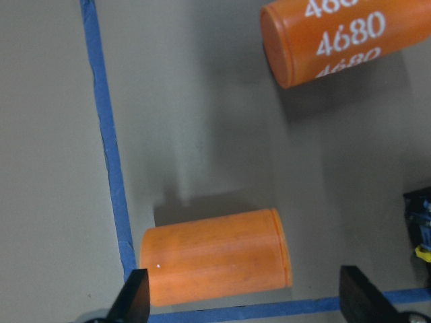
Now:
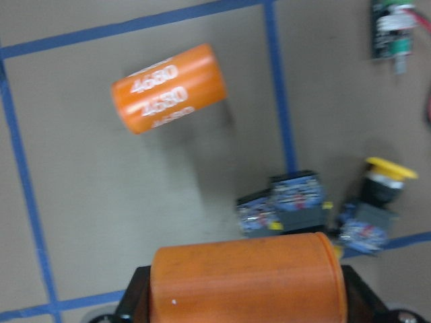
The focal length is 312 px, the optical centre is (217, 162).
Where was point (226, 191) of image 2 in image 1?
[383, 180]
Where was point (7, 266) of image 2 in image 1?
[70, 261]
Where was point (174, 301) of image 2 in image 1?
moved
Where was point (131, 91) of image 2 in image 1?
[306, 13]
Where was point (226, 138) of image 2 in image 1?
[392, 105]
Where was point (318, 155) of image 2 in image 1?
out of view
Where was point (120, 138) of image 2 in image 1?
[243, 96]
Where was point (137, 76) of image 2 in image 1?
out of view
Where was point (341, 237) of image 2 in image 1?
out of view
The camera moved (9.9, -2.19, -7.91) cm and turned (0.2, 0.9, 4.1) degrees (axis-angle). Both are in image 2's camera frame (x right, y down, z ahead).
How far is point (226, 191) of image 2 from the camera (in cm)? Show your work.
Same point in image 1: (383, 180)
Lens distortion: small
Corrected for the turn = (383, 180) rotated by (-0.2, -0.9, -4.1) degrees = (378, 169)
Shift in x = 378 − 226 = 152 px
Pixels from centre = 378 − 217 = 161 px
Depth = (focal length × move right − pixels from centre × move ahead) / shift = (312 × 9.9 − 161 × (-7.91)) / 152 = (3088.8 − (-1273.51)) / 152 = 4362.31 / 152 = 28.7 cm
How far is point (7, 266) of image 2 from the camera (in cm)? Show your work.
Same point in image 1: (70, 261)
Lens distortion: small
Corrected for the turn = (70, 261) rotated by (-0.2, -0.9, -4.1) degrees = (71, 273)
Shift in x = 71 − 7 = 64 px
Pixels from centre = 71 − 217 = -146 px
Depth = (focal length × move right − pixels from centre × move ahead) / shift = (312 × 9.9 − (-146) × (-7.91)) / 64 = (3088.8 − 1154.86) / 64 = 1933.94 / 64 = 30.2 cm
